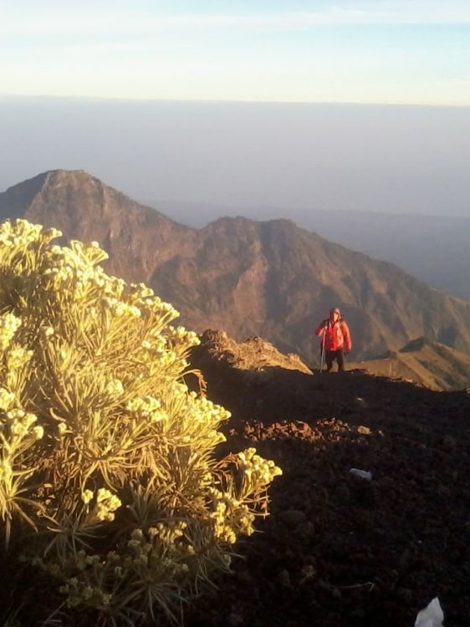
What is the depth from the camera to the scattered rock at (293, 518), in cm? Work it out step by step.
Opposite edges: (278, 517), (306, 517)
Real span parallel to the image plane ≈ 16.8 cm
Apparent span = 306 - 278 = 28 px
Focal length ≈ 690 px
Distance from the camera = focal length · real span / apparent span = 690 · 16.8 / 28 = 414.0 cm
